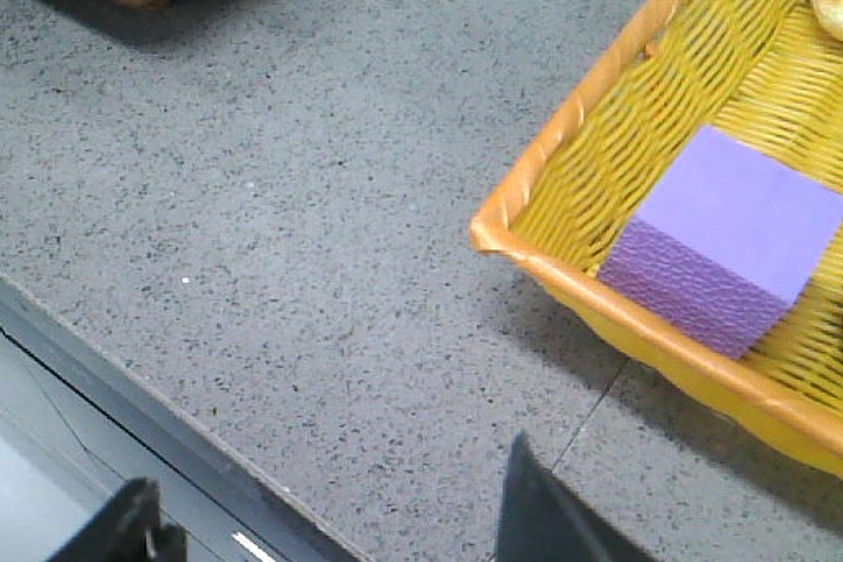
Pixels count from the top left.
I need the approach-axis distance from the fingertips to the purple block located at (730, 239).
17.9 cm
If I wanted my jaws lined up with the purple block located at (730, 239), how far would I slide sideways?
right: 13.9 cm
